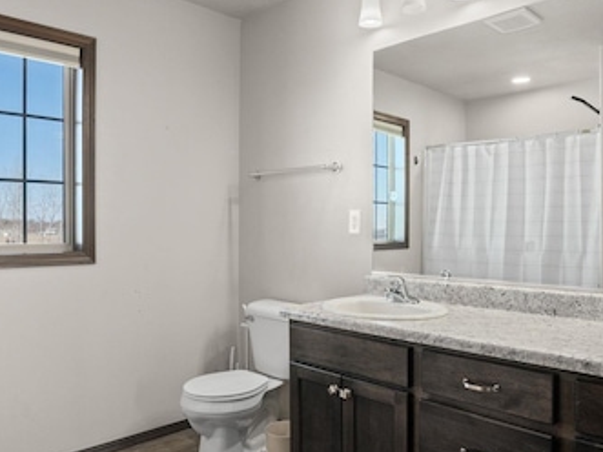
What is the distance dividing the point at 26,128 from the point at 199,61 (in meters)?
1.08

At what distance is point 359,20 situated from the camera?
2.58 meters

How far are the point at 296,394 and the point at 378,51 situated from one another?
1.69 metres

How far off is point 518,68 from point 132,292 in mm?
2260

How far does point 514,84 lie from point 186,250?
203 cm

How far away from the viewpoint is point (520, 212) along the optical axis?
221 cm

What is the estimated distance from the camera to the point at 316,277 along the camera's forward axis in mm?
2959

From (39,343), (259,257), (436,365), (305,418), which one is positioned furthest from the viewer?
(259,257)

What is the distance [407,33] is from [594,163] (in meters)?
1.05

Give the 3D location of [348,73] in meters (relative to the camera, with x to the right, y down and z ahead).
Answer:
(0.25, -0.81, 2.77)

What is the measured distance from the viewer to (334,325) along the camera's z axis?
209cm

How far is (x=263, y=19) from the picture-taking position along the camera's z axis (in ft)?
10.7

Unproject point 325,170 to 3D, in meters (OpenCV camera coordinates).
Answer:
(0.13, -0.31, 2.89)

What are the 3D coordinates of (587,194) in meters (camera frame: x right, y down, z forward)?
(1.11, -0.12, 2.01)

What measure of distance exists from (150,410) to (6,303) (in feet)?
3.30

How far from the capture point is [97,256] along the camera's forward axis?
2.82m

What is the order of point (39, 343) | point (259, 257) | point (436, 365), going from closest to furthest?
point (436, 365), point (39, 343), point (259, 257)

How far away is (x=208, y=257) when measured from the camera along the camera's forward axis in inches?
130

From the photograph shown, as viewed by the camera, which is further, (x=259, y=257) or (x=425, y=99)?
(x=259, y=257)

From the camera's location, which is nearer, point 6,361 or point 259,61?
point 6,361

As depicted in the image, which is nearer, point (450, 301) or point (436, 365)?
point (436, 365)

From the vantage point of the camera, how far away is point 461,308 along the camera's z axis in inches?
88.2

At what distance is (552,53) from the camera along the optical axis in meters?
2.07
